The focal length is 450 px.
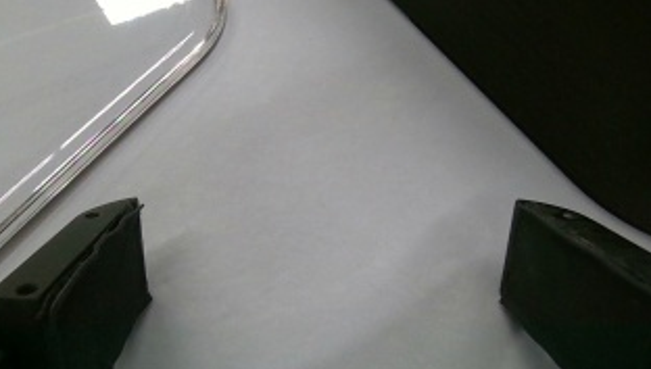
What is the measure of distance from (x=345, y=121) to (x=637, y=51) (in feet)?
0.22

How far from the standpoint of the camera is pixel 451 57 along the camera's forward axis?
5.73 inches

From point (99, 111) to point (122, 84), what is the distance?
0.038 ft

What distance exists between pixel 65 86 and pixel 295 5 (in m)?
0.08

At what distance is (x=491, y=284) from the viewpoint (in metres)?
0.11

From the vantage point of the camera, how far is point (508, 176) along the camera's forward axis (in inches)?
5.04

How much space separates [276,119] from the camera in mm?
131

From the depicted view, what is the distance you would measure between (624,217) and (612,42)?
4.6cm

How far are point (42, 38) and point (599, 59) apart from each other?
0.16 m

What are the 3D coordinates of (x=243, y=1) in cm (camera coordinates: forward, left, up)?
(15.3, 2.8, 6.2)

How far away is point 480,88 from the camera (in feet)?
0.47

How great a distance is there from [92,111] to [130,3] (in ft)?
0.15

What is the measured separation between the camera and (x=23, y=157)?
117mm

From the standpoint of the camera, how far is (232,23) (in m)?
0.15

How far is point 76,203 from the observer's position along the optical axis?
11.2 cm

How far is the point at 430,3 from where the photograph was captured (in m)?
0.14

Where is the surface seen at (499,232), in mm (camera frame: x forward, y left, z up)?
(119, -44, -12)

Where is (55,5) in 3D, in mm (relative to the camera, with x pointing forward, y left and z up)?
(147, 92, 61)
